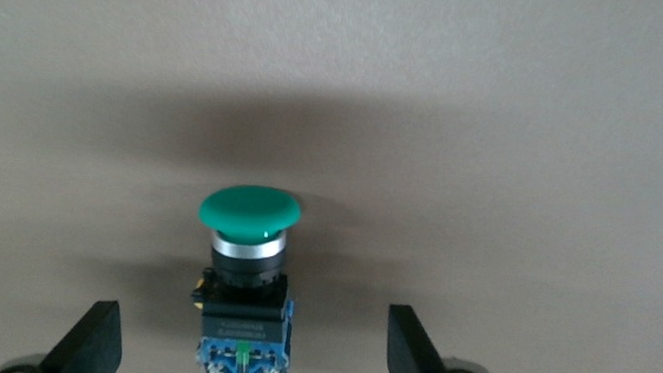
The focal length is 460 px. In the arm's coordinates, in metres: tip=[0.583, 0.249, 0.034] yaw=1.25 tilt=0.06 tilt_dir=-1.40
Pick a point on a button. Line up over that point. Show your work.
Button: pixel (248, 279)
Spot straight below the gripper: (261, 301)
Error right in the image ~ -0.004 m
Error up in the image ~ 0.009 m
Image right, in the arm's axes = (cos(yaw), sin(yaw)) = (cos(1.25), sin(1.25)) = (0.315, 0.949)
Image up, in the arm's axes = (-sin(yaw), cos(yaw)) = (-0.949, 0.315)
Move = error right * image right + error up * image up = -0.004 * (0.315, 0.949) + 0.009 * (-0.949, 0.315) = (-0.010, -0.001) m
Target = tip + move = (0.583, 0.249) + (-0.010, -0.001) = (0.573, 0.248) m
Distance to move = sqrt((-0.010)**2 + (-0.001)**2) = 0.010 m
Lined up already (within 0.02 m)? 0.010 < 0.02, so yes
